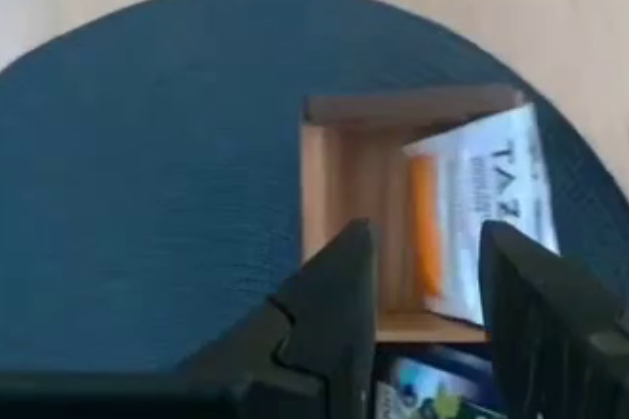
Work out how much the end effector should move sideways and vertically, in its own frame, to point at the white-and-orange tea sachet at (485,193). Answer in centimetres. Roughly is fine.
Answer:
Right: 3 cm, down: 2 cm.
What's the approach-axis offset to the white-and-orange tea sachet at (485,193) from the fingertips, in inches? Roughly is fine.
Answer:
3 in.
